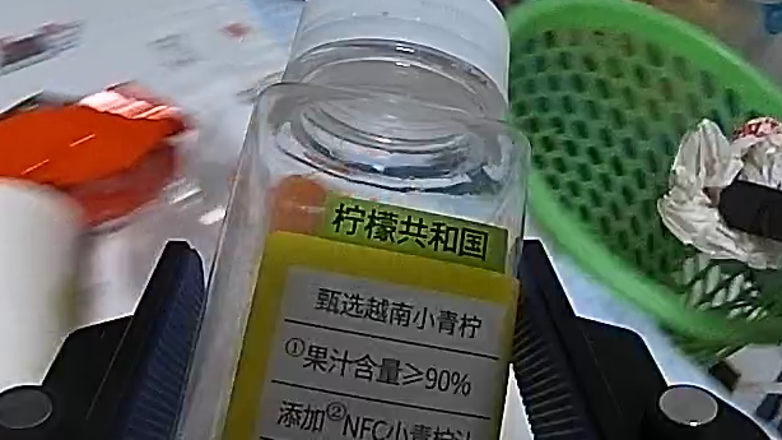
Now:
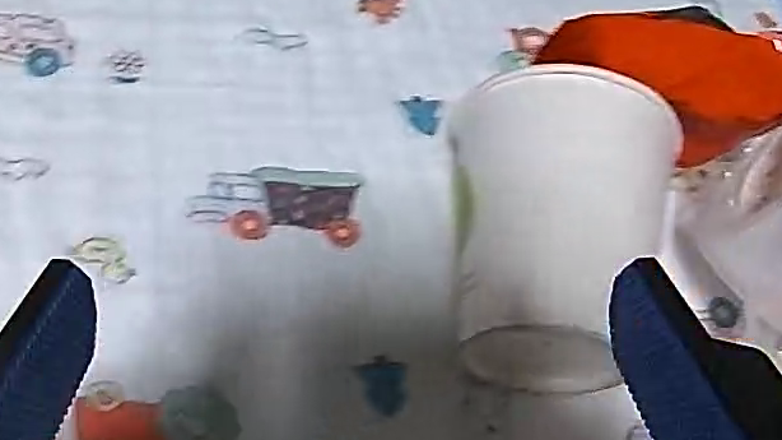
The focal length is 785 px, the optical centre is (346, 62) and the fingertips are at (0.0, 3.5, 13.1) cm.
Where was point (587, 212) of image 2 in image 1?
out of view
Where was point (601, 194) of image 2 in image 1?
out of view
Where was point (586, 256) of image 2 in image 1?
out of view
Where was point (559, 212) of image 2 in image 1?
out of view
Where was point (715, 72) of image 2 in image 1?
[68, 145]
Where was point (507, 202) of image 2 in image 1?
out of view
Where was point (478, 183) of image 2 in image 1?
out of view
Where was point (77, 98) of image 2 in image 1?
out of view
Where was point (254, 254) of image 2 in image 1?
out of view
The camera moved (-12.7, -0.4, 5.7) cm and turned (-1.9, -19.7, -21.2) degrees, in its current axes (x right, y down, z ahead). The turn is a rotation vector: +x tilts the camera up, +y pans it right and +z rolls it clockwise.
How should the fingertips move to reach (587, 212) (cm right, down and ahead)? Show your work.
Match in image 1: out of view, so can't triangulate
Estimated depth ≈ 20.8 cm
Right of the camera ≈ 6.7 cm
Down from the camera ≈ 4.2 cm
From the fingertips = (right, down, depth) − fingertips = (6.7, 4.2, 20.8) − (0.0, 3.5, 13.1) = (6.7, 0.7, 7.7) cm
Would closing now pinch that exact spot? no
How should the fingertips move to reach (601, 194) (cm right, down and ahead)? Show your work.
Match in image 1: out of view, so can't triangulate
Estimated depth ≈ 21.2 cm
Right of the camera ≈ 7.2 cm
Down from the camera ≈ 3.7 cm
From the fingertips = (right, down, depth) − fingertips = (7.2, 3.7, 21.2) − (0.0, 3.5, 13.1) = (7.2, 0.2, 8.1) cm
Would closing now pinch that exact spot? no
